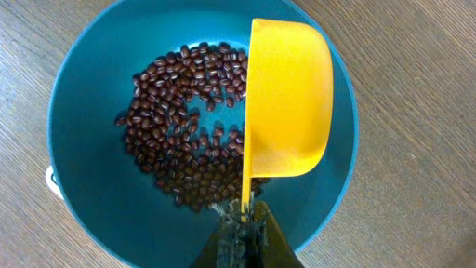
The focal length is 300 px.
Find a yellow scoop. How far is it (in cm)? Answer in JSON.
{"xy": [289, 62], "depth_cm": 10.4}
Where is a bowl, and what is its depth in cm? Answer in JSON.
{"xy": [192, 8], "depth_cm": 18.9}
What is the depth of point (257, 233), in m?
0.07
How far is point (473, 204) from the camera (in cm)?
27.6
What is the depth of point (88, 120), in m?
0.18
